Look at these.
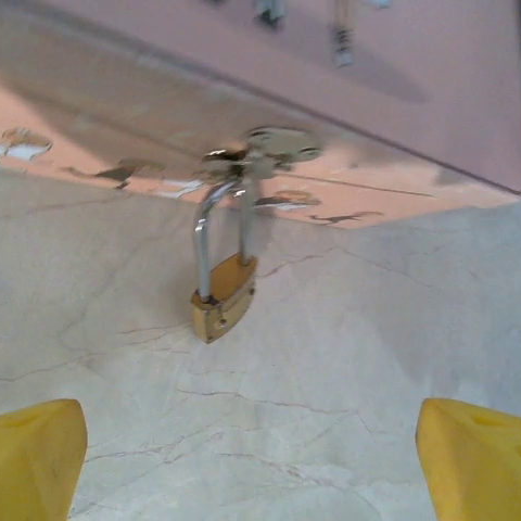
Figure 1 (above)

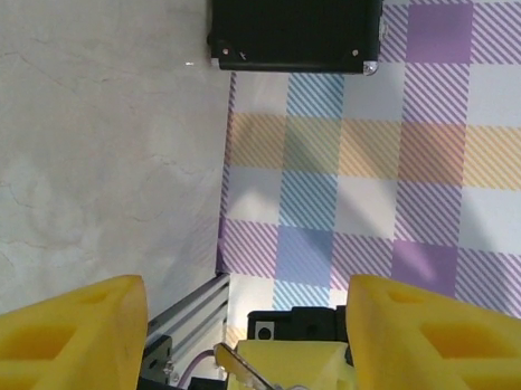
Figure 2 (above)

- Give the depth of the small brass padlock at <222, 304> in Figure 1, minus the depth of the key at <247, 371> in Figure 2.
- 3.0 cm
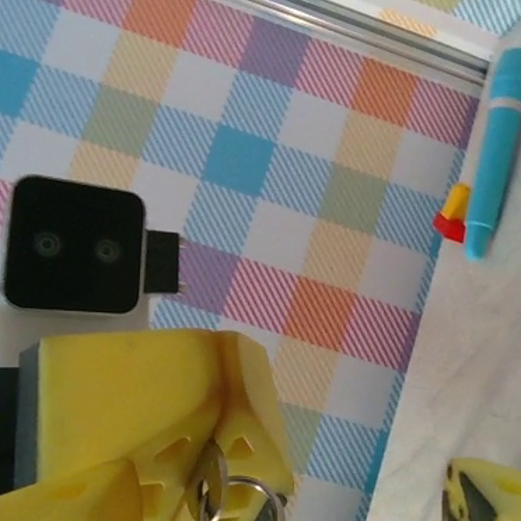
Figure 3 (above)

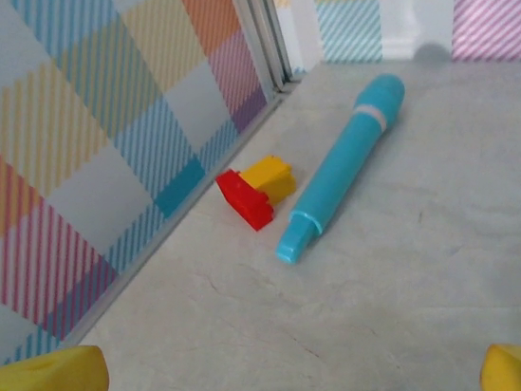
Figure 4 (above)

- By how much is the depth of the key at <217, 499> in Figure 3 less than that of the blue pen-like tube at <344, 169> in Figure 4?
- 23.4 cm
